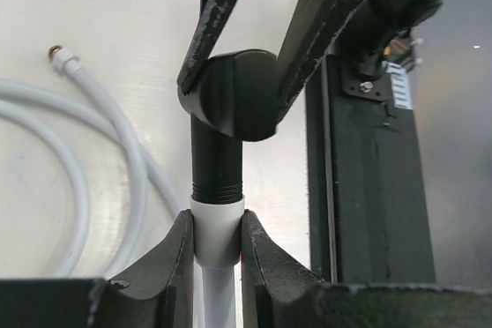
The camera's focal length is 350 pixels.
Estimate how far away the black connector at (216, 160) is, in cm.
14.0
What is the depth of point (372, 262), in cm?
39.3
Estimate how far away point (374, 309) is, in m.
0.032
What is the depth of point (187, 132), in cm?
37.7
